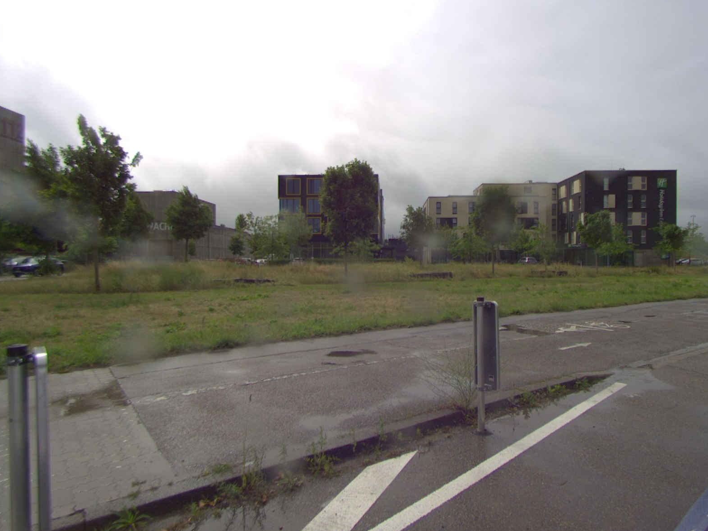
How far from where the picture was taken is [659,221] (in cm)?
7563

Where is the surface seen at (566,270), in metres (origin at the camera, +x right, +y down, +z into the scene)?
(17.15, 0.38, 35.63)

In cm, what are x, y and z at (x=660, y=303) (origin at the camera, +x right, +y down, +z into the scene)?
(948, 113, 1363)

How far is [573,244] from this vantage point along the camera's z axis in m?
75.5

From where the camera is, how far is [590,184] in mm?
76611

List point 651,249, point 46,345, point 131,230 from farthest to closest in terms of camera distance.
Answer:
point 651,249
point 131,230
point 46,345

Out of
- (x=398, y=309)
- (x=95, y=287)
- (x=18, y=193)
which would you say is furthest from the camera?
(x=18, y=193)

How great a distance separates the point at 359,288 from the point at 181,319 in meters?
10.5

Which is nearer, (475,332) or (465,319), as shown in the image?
(475,332)

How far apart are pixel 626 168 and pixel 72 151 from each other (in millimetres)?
83164

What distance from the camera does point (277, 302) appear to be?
13504 mm

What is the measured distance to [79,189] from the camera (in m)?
17.9

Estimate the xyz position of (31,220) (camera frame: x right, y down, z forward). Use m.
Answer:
(-20.99, -2.82, 29.76)

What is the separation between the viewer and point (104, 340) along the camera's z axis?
7.22 m

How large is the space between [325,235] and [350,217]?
176 cm

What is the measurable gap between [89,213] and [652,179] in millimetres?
85296

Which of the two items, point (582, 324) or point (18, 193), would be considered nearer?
point (582, 324)

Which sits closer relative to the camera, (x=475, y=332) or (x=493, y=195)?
(x=475, y=332)

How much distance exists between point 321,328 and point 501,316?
182 inches

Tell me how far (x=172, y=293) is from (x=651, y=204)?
272 feet

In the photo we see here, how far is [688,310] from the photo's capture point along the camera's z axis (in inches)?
469

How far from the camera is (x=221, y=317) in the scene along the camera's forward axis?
10.4 metres

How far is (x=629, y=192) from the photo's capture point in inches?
2993
